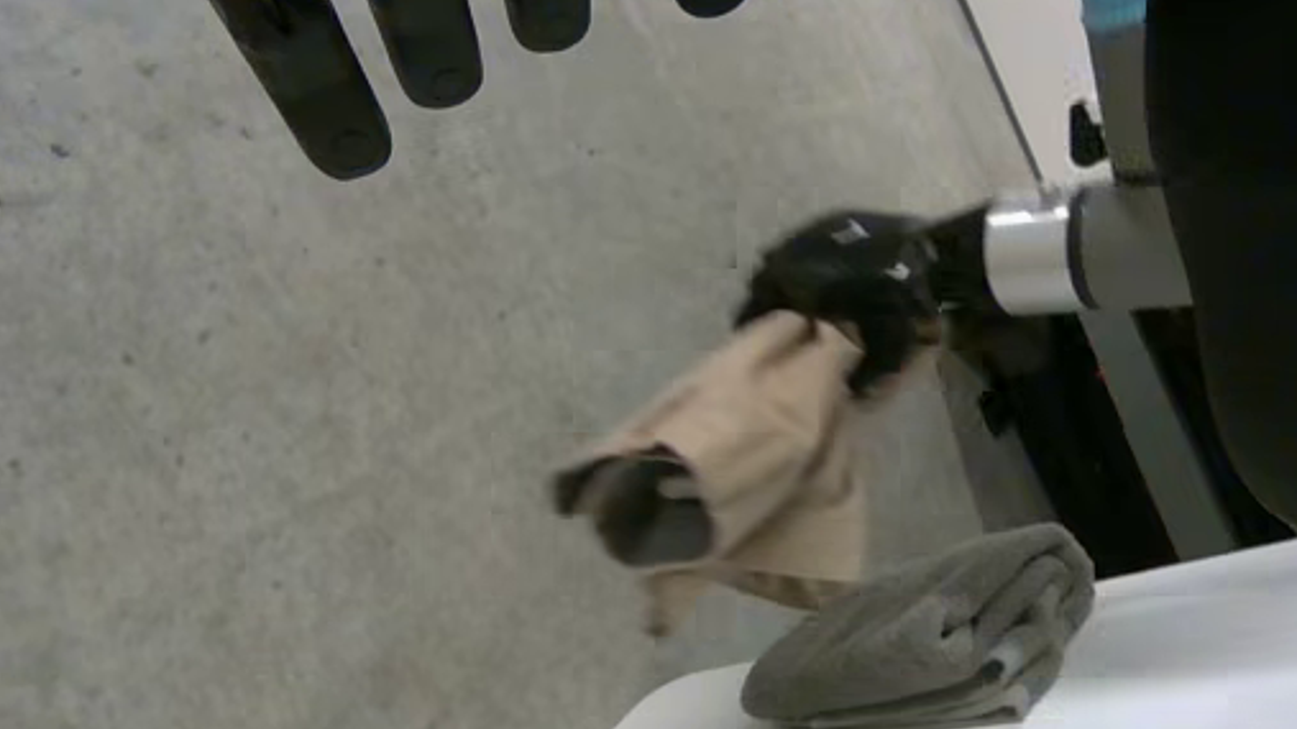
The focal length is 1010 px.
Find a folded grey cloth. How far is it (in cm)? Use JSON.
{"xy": [935, 635], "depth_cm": 60.4}
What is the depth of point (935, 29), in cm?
235.7
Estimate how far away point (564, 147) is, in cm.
111.8
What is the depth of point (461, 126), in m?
0.997
